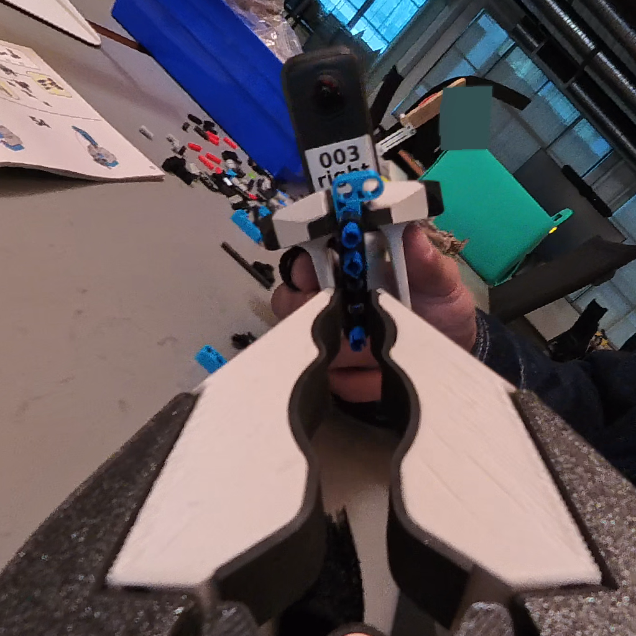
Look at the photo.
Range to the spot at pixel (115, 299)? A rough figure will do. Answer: 26 cm
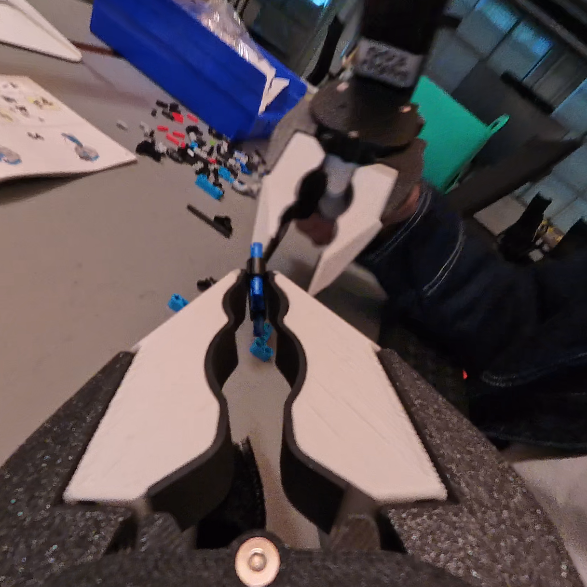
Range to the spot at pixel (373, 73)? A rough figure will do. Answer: 27 cm
